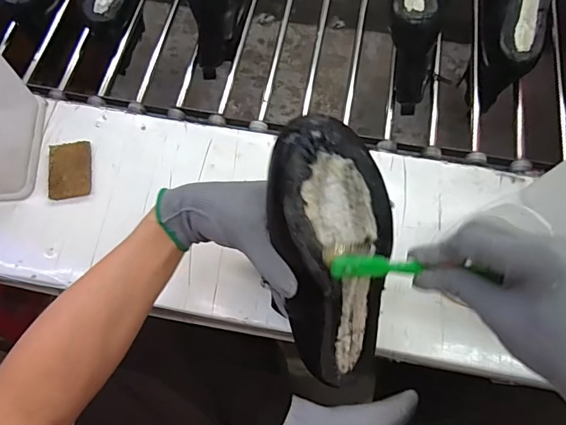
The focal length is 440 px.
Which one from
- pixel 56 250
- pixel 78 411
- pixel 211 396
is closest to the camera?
pixel 78 411

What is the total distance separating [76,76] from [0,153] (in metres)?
0.215

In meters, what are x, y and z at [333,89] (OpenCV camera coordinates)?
(0.092, -0.232, 0.830)

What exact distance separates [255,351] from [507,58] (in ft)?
1.701

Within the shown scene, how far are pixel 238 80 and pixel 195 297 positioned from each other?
46.7 centimetres

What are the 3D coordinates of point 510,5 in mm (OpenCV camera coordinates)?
(315, -290, 630)

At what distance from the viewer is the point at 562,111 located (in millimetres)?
640

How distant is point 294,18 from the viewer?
34.32 inches

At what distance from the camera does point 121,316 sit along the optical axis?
13.49 inches

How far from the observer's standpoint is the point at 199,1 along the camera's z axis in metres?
0.564

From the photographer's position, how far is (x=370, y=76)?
0.830m

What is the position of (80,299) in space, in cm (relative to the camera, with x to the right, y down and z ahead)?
(-15.7, 6.6, 33.1)

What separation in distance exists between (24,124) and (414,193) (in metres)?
0.477

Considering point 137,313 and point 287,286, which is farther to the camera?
point 137,313

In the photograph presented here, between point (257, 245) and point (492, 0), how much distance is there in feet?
1.880

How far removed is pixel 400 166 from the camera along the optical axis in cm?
55.4

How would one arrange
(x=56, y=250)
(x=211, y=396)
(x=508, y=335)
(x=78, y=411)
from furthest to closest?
(x=211, y=396), (x=56, y=250), (x=78, y=411), (x=508, y=335)

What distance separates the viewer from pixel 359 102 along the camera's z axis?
803mm

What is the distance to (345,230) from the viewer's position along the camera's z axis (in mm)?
310

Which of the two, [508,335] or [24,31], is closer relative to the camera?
[508,335]

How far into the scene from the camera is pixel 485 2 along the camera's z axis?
0.674 metres

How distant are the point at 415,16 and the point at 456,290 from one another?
391 mm

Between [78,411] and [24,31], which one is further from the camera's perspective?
[24,31]
